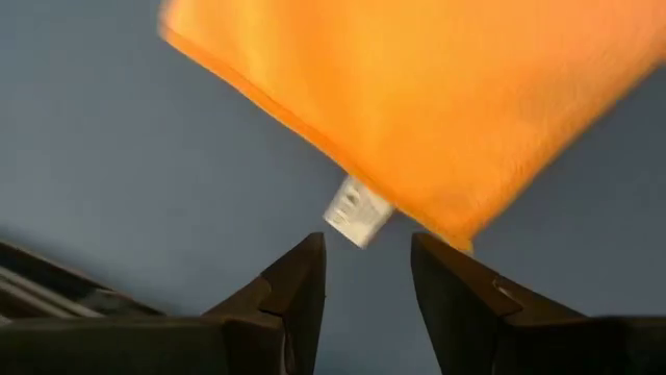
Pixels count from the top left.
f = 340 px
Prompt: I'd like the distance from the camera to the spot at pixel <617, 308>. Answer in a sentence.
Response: From the look of it, the spot at pixel <617, 308> is 12.5 cm from the camera.

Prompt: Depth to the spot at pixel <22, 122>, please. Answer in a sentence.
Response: Along the camera's viewing axis, the spot at pixel <22, 122> is 21.2 cm out.

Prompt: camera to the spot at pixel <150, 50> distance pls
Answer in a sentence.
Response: In camera coordinates, the spot at pixel <150, 50> has a depth of 16.4 cm.

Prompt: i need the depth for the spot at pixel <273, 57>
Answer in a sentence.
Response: The spot at pixel <273, 57> has a depth from the camera of 11.1 cm.

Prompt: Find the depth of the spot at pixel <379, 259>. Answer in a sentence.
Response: The camera is separated from the spot at pixel <379, 259> by 15.8 cm.

